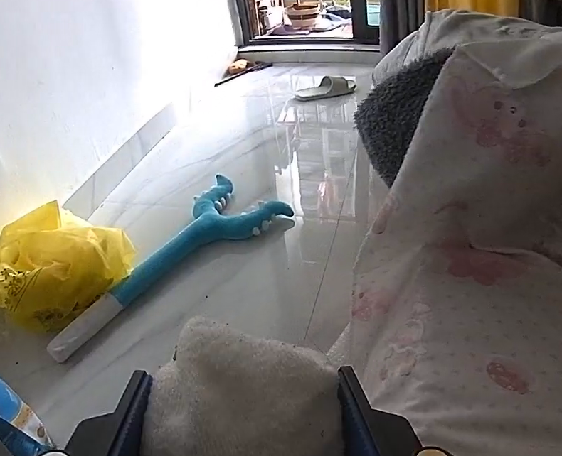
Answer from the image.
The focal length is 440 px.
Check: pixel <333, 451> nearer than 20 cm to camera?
yes
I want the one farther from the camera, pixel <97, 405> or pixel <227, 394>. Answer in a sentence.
Of pixel <97, 405> and pixel <227, 394>, the one farther from the camera is pixel <97, 405>.
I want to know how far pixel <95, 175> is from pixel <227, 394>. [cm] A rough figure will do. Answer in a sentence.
In the real scene, pixel <95, 175> and pixel <227, 394> are separated by 123 cm, point to point.
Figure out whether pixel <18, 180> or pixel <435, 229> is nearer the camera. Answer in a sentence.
From the camera's viewpoint, the closer of pixel <435, 229> and pixel <18, 180> is pixel <435, 229>.
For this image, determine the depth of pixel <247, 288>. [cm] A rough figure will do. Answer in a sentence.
The distance from the camera to pixel <247, 288> is 90 cm.
